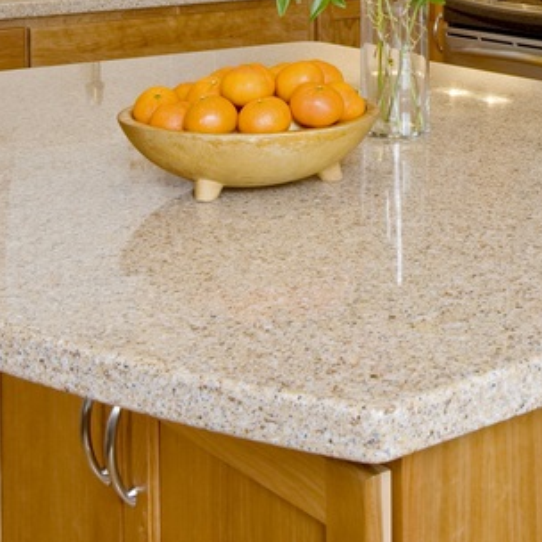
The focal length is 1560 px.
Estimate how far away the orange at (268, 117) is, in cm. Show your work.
Edge pixels: (238, 116), (292, 116)
Actual size ~ 5.9 cm
Size in pixels = 292 - 238 = 54 px
Depth = focal length * actual size / size in pixels = 1560 * 5.9 / 54 = 170.4 cm
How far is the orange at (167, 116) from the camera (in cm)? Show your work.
Edge pixels: (151, 115), (186, 115)
Actual size ~ 3.9 cm
Size in pixels = 186 - 151 = 35 px
Depth = focal length * actual size / size in pixels = 1560 * 3.9 / 35 = 173.8 cm
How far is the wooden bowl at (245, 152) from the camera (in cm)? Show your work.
Edge pixels: (117, 123), (372, 126)
Actual size ~ 28.0 cm
Size in pixels = sqrt((372 - 117)**2 + (126 - 123)**2) = 255 px
Depth = focal length * actual size / size in pixels = 1560 * 28.0 / 255 = 171.3 cm
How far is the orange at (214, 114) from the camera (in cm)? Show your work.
Edge pixels: (184, 114), (238, 114)
Actual size ~ 5.9 cm
Size in pixels = 238 - 184 = 54 px
Depth = focal length * actual size / size in pixels = 1560 * 5.9 / 54 = 170.4 cm
